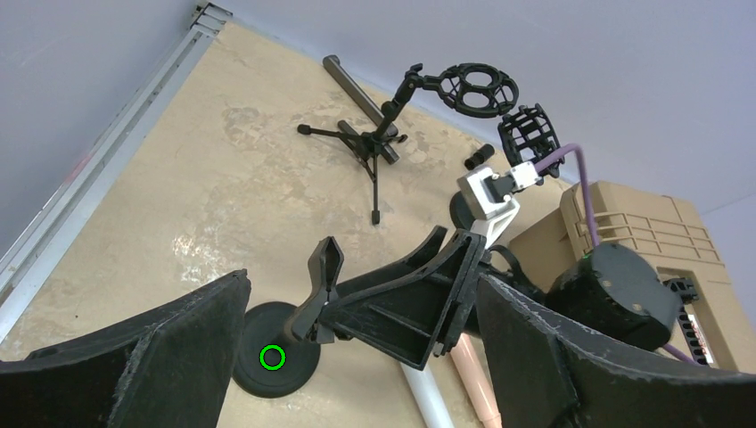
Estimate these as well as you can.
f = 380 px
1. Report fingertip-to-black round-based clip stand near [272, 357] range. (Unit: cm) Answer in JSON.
{"answer_cm": 34.7}
